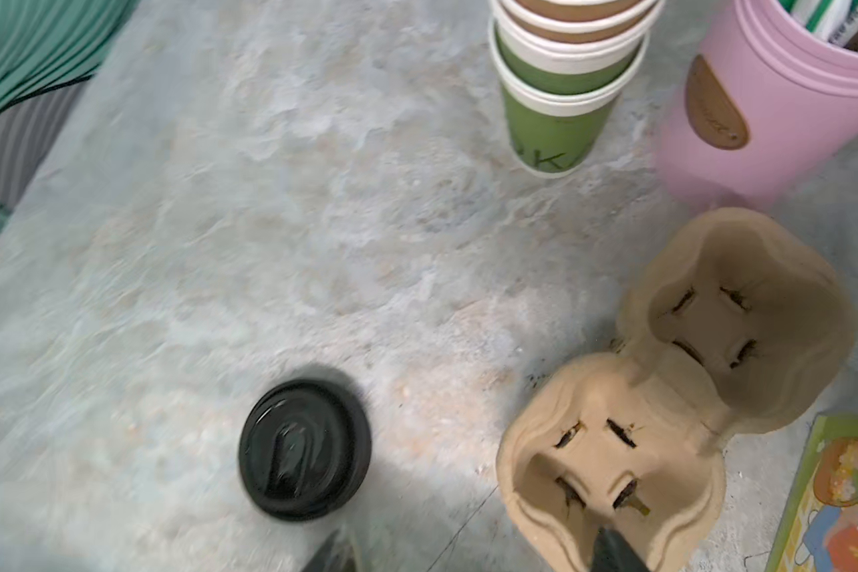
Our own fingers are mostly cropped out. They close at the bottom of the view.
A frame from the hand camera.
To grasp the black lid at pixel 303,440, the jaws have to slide left.
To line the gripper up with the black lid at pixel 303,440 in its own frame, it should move 108 mm to the left and 126 mm down.
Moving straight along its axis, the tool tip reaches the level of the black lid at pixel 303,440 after 168 mm.
